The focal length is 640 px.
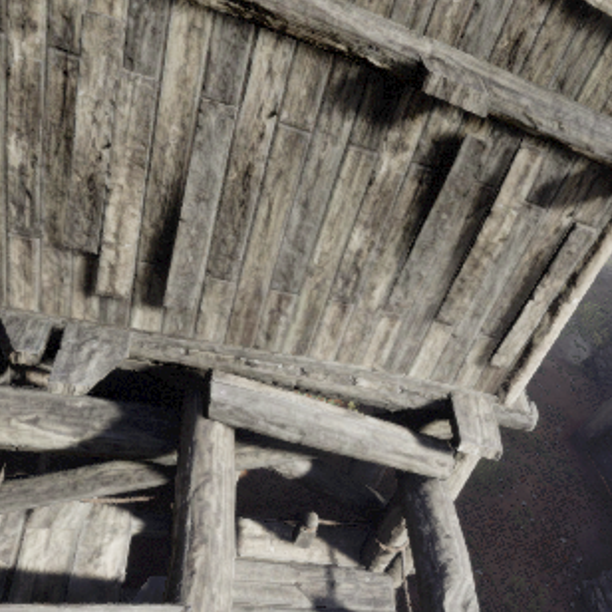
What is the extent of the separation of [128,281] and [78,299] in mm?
455

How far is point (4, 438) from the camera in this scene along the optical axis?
18.2ft

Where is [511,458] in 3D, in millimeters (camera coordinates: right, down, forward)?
(4333, 3206, 12593)

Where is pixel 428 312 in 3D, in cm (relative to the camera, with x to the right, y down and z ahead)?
(109, 7, 549)

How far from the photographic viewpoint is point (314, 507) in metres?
10.5

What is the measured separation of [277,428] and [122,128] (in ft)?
8.07

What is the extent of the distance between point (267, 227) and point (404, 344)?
1687 millimetres

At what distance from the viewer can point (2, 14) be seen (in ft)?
13.4

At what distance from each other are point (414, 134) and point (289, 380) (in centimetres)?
244

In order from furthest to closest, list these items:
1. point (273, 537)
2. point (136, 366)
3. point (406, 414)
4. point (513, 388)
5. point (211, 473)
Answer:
point (273, 537) > point (406, 414) > point (513, 388) > point (136, 366) > point (211, 473)

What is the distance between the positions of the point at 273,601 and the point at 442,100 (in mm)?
5701

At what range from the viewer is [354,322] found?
5507mm

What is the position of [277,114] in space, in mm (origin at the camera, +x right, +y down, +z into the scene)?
(-144, -1227, 4393)

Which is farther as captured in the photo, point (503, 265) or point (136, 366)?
point (136, 366)

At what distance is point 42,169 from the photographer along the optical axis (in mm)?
4617

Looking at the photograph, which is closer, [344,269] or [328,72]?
[328,72]

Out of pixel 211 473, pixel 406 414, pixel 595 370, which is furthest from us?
pixel 595 370

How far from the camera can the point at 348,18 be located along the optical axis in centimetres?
399

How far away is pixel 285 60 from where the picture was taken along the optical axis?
165 inches

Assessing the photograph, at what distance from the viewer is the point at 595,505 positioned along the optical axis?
479 inches

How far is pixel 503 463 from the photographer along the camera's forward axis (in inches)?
480

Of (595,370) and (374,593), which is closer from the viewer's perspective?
(374,593)

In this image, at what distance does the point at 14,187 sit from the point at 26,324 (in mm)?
1084
